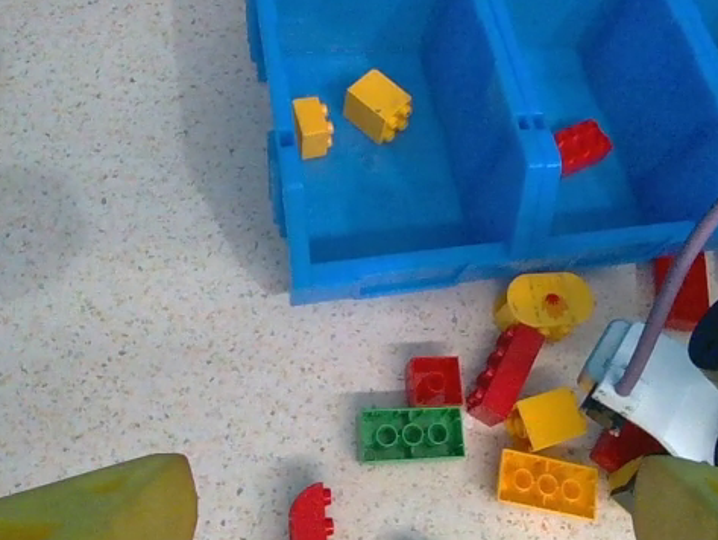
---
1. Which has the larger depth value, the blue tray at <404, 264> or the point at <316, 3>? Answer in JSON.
{"value": "point at <316, 3>"}
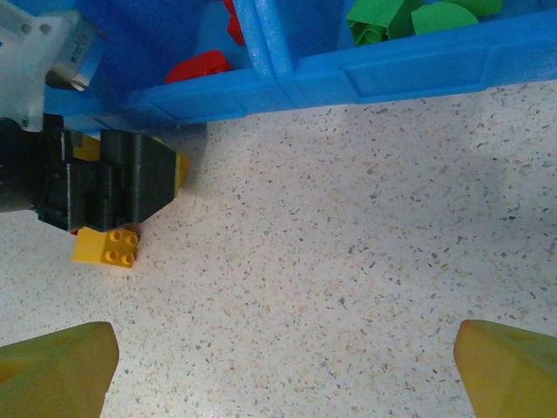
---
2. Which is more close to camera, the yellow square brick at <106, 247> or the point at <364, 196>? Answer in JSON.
{"value": "point at <364, 196>"}
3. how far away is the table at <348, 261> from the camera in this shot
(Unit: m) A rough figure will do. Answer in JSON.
{"value_m": 0.21}
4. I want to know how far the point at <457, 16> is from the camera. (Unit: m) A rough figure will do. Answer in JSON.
{"value_m": 0.19}
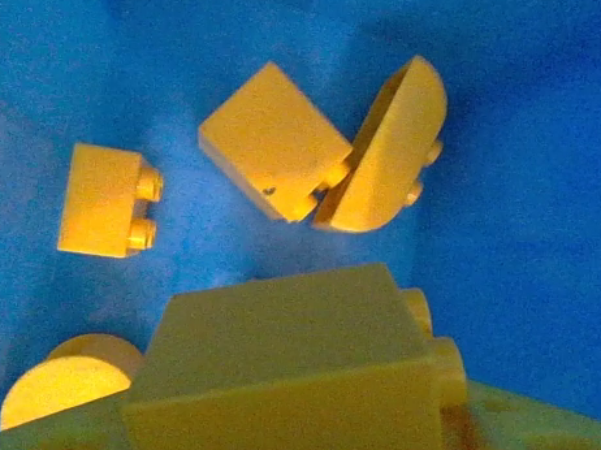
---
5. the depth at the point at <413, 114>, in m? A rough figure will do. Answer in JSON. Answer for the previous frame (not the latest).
{"value_m": 0.22}
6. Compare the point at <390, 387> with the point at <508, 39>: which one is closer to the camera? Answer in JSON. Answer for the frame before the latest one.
{"value": "point at <508, 39>"}
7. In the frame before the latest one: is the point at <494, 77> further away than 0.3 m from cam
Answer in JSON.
{"value": false}
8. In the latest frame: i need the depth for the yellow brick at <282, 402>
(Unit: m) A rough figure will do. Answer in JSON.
{"value_m": 0.06}
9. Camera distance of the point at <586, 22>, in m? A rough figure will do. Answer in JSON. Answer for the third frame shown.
{"value_m": 0.12}
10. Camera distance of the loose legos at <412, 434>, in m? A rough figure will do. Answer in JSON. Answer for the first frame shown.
{"value_m": 0.37}
